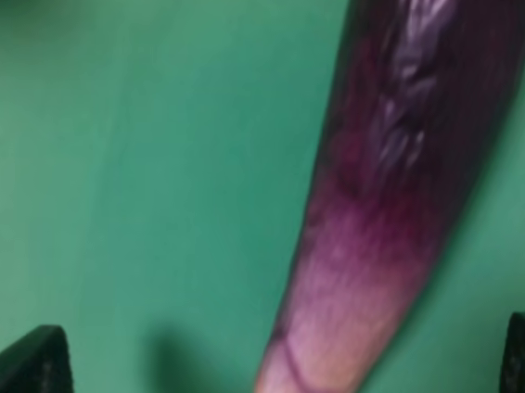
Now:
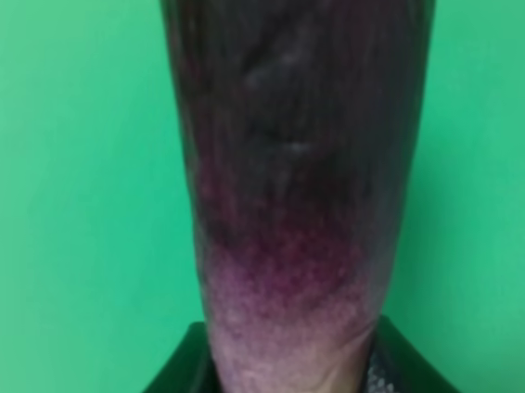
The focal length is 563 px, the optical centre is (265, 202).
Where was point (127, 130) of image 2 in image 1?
out of view
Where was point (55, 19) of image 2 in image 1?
out of view
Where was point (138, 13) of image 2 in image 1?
out of view
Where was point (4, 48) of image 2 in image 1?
out of view
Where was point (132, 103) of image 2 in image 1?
out of view
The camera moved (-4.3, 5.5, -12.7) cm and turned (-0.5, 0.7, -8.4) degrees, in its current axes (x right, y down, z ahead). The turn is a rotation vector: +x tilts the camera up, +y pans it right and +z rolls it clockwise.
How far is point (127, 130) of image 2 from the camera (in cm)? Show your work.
Same point in image 1: out of view, so can't triangulate
Estimated depth ≈ 29.0 cm
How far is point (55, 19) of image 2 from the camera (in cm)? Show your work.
Same point in image 1: out of view, so can't triangulate
Estimated depth ≈ 27.9 cm
